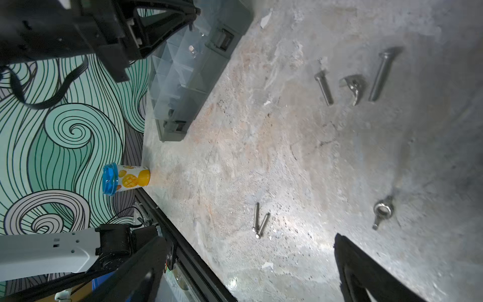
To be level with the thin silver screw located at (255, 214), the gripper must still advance 4 in.
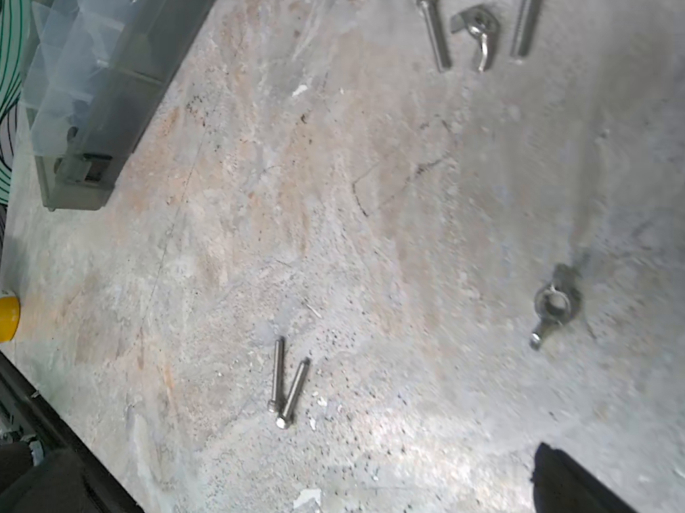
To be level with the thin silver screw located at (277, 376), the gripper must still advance 5 in.
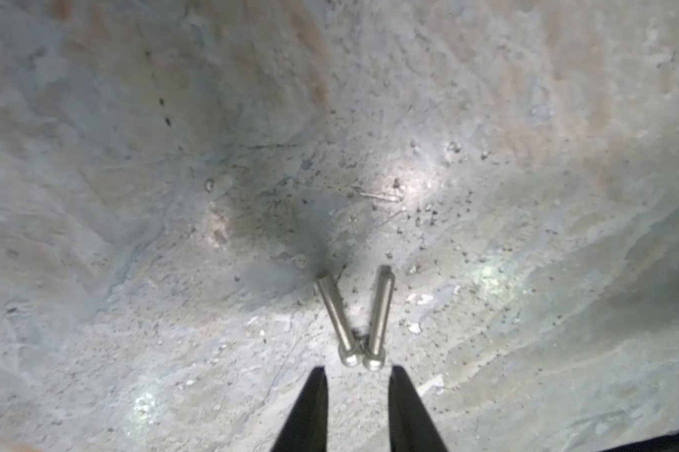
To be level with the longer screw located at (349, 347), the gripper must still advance 1 in.
